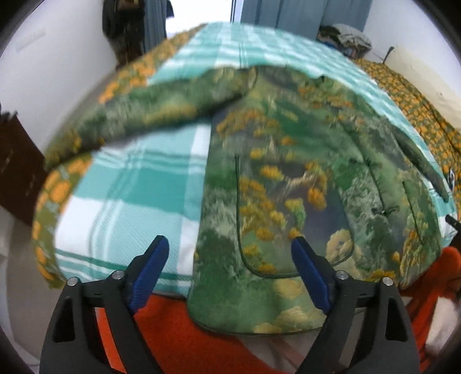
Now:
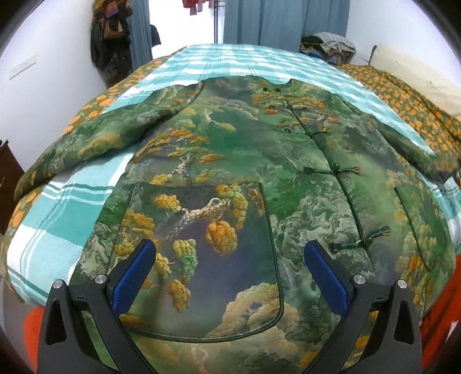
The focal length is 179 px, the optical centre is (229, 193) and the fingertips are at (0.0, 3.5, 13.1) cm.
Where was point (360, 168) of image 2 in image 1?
[382, 164]
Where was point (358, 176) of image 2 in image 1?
[381, 169]
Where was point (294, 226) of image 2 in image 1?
[352, 195]
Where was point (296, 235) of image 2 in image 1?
[354, 200]
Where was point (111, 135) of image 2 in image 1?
[185, 106]
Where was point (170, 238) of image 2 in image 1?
[280, 200]
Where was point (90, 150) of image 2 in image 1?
[162, 119]
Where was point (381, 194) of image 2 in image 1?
[394, 184]
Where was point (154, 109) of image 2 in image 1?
[221, 88]
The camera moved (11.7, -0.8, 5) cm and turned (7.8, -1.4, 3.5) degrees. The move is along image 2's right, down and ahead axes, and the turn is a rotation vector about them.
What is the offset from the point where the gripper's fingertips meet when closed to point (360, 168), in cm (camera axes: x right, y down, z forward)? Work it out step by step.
In image 1: (382, 164)
Lens distortion: too large to triangulate
Depth ≈ 19.6 cm
Right of the camera ≈ 18.0 cm
Down from the camera ≈ -3.4 cm
From the fingertips = (right, down, depth) - fingertips = (18.0, -3.4, 19.6) - (0.0, 3.5, 13.1) = (18.0, -6.9, 6.5) cm
Between the fingers? no
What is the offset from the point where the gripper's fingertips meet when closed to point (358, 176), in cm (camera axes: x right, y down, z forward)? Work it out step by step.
In image 1: (381, 169)
Lens distortion: too large to triangulate
Depth ≈ 18.7 cm
Right of the camera ≈ 16.7 cm
Down from the camera ≈ -2.2 cm
From the fingertips = (right, down, depth) - fingertips = (16.7, -2.2, 18.7) - (0.0, 3.5, 13.1) = (16.7, -5.7, 5.6) cm
Between the fingers? no
